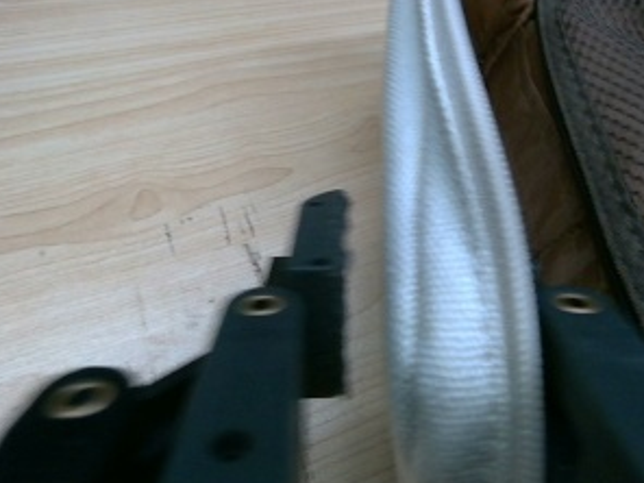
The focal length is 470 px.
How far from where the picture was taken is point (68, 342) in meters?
0.155

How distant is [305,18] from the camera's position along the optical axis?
0.268 meters

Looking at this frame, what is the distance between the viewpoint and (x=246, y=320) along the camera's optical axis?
0.074 metres

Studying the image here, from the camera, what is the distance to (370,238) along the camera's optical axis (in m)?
0.183

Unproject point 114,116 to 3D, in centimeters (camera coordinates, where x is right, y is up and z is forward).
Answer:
(-9.1, 5.5, 21.5)

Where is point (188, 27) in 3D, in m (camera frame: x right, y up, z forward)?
(-0.071, 0.114, 0.257)

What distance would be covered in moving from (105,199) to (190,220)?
3.5cm

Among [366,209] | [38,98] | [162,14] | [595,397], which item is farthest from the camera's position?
[162,14]

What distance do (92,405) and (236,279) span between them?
0.106m

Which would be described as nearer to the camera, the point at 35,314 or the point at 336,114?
the point at 35,314

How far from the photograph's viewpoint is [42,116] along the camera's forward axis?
0.699 ft

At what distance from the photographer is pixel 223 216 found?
186 millimetres

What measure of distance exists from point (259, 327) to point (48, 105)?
19.6 centimetres

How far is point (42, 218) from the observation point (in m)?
0.182

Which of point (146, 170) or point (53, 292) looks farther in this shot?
point (146, 170)

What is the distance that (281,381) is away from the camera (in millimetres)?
62

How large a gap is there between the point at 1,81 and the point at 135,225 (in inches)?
4.31

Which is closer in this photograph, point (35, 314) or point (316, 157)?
point (35, 314)

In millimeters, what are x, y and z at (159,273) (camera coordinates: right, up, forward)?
(-57, -11, 171)

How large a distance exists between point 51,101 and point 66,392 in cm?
19.3

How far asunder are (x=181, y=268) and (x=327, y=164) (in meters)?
0.075

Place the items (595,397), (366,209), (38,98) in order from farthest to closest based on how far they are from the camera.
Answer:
(38,98) → (366,209) → (595,397)

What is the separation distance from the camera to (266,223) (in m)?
0.185
